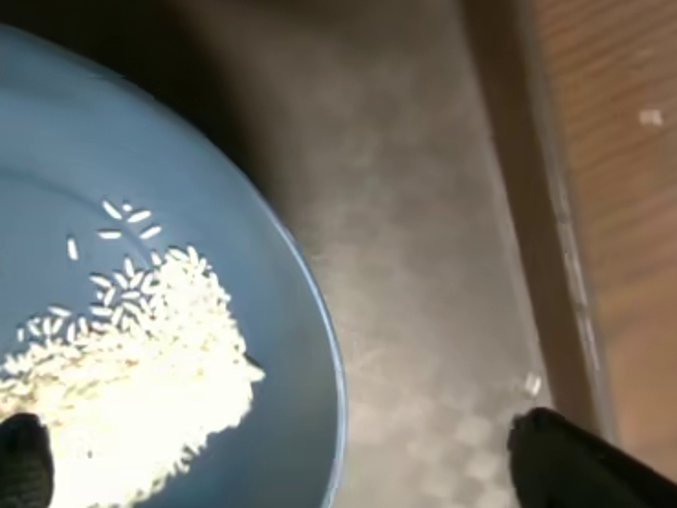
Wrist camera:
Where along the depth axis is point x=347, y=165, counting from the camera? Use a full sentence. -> As far as I can tell, point x=347, y=165 is 7.1 in from the camera.
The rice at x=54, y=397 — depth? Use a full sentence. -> Measured from the camera, the rice at x=54, y=397 is 7.2 in away.
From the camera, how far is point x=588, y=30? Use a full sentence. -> Point x=588, y=30 lies at roughly 7.2 in from the camera.
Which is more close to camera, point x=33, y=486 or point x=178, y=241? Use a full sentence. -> Looking at point x=33, y=486 and point x=178, y=241, what sits nearer the lens is point x=33, y=486.
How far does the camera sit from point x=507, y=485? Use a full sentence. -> The camera sees point x=507, y=485 at a depth of 9.3 in.
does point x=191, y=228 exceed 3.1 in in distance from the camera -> yes
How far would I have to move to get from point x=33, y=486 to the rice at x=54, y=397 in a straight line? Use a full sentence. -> distance from point x=33, y=486 to the rice at x=54, y=397 is roughly 4.0 in
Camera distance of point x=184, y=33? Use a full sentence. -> Measured from the camera, point x=184, y=33 is 6.2 in away.
